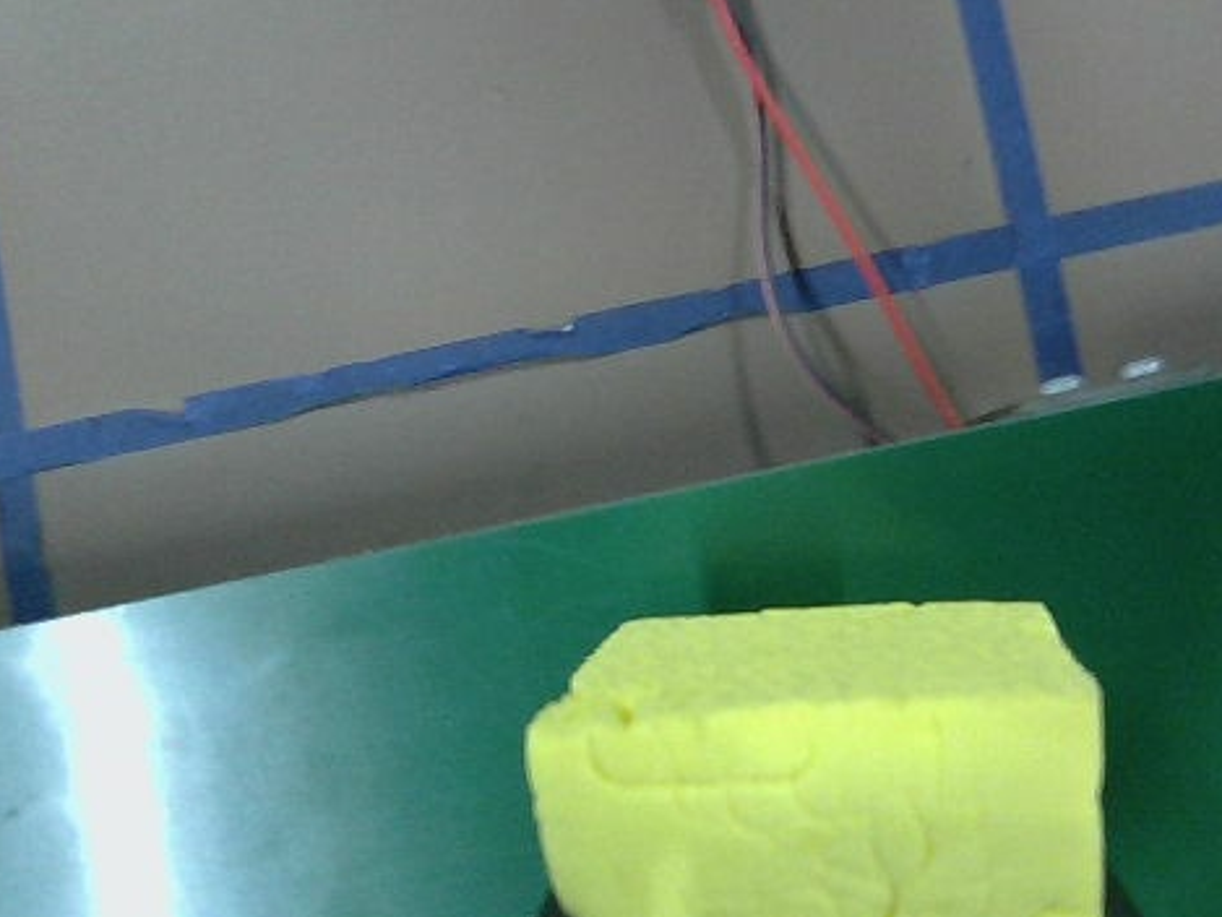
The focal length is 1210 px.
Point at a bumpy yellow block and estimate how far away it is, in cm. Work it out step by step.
Location: (822, 832)
Edges: (543, 842), (1100, 842)
Size in the image = 1100 - 543 = 557 px
Real size ~ 5.9 cm
Depth = focal length * real size / size in the image = 1210 * 5.9 / 557 = 12.8 cm
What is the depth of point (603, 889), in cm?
12.8
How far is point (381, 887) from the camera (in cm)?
20.1
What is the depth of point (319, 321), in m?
0.275
